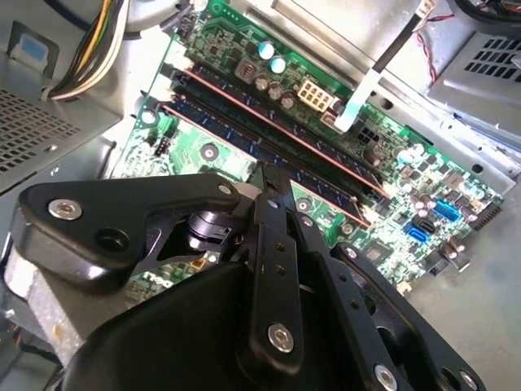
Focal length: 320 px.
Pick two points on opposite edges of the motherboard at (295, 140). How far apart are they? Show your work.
True size ≈ 24.4 cm
Opposite edges: (154, 82), (488, 220)
Size in the image = √((488 - 154)² + (220 - 82)²) = 361 px
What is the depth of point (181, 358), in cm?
5.7
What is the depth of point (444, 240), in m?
0.24
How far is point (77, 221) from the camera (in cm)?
6.8
